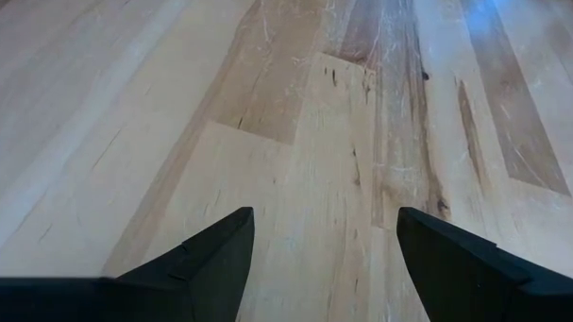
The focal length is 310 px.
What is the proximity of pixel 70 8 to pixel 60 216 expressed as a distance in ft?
0.413

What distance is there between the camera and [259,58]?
0.186 m

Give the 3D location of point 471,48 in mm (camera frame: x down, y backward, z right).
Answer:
(-97, -261, 160)

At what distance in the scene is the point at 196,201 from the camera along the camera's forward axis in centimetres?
12.7

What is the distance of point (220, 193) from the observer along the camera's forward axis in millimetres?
132

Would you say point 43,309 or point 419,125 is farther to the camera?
point 419,125

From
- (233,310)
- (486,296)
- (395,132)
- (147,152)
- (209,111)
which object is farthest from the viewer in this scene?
(395,132)

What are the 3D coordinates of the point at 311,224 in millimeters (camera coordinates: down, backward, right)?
(28, -134, 11)

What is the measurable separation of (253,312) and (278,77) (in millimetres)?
126

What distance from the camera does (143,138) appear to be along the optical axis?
13.7cm

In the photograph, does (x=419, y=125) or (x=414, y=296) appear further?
(x=419, y=125)

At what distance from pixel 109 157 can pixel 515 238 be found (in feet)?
0.664

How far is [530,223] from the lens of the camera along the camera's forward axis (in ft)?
0.545

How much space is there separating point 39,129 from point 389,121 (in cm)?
17.5

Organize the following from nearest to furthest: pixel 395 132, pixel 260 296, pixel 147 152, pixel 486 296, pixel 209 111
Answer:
1. pixel 486 296
2. pixel 260 296
3. pixel 147 152
4. pixel 209 111
5. pixel 395 132

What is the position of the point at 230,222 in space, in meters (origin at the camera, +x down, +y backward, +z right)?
(0.018, -0.088, -0.016)

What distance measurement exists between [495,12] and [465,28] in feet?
0.243

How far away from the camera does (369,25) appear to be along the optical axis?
0.240 meters

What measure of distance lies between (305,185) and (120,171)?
0.262 feet

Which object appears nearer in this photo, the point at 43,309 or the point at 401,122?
the point at 43,309

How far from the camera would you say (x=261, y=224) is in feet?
0.422

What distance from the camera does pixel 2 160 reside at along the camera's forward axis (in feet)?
0.386

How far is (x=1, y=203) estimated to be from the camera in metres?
0.109
